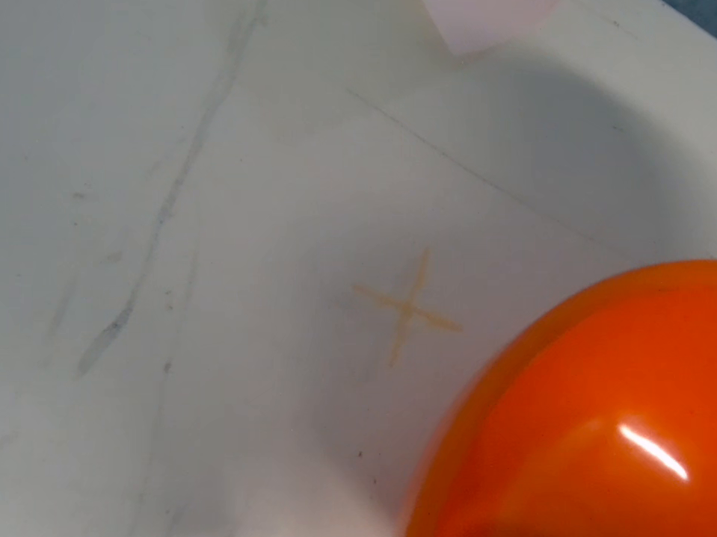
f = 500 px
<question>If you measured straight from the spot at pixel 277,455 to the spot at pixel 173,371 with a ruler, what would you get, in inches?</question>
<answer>Best guess: 1.2 inches.</answer>
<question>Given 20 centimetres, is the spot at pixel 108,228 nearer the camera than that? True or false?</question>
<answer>True.</answer>
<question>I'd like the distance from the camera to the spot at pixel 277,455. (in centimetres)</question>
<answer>It's roughly 11.6 centimetres from the lens.</answer>
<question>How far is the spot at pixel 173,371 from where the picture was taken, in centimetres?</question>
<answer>Estimated at 11.8 centimetres.</answer>
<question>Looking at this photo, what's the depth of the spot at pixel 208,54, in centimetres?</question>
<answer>That's 13.4 centimetres.</answer>
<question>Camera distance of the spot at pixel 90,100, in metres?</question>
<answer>About 0.128 metres from the camera.</answer>
